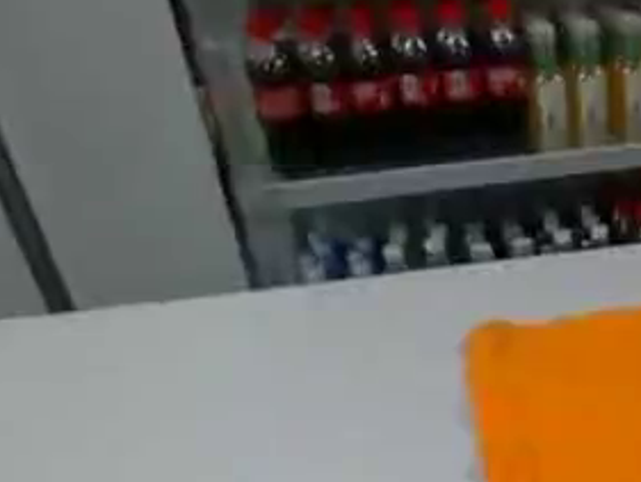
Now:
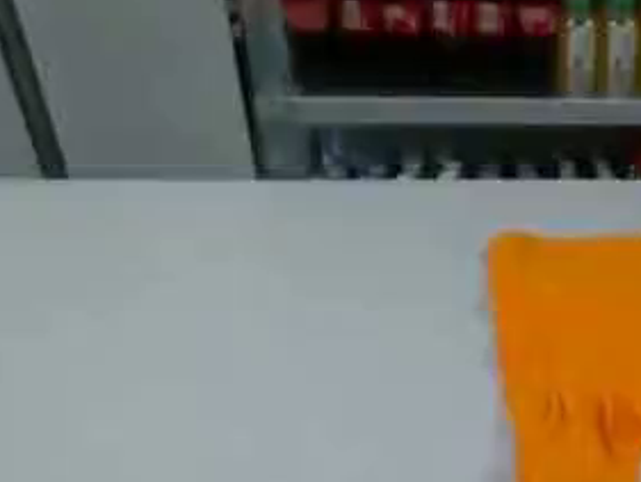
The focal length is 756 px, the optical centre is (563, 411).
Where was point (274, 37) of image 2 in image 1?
[251, 128]
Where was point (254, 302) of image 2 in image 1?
[241, 433]
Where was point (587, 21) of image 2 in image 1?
[555, 76]
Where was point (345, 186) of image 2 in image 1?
[326, 290]
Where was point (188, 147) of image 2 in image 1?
[178, 238]
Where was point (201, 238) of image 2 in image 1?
[186, 363]
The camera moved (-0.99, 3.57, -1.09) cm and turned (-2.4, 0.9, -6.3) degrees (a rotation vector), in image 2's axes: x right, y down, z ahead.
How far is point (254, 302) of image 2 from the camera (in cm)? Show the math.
In image 1: (241, 433)
Lens distortion: small
Without the rotation = (241, 433) rotated by (2.4, -0.9, 6.3) degrees = (228, 365)
Disparity in y = 365 − 302 = 63 px
Pixels from centre = 365 − 411 = -46 px
Depth = (focal length × move down − pixels from centre × move ahead) ÷ disparity = (756 × 3.57 − (-46) × (-1.09)) ÷ 63 = (2698.92 − 50.14) ÷ 63 = 2648.78 ÷ 63 = 42.0 cm
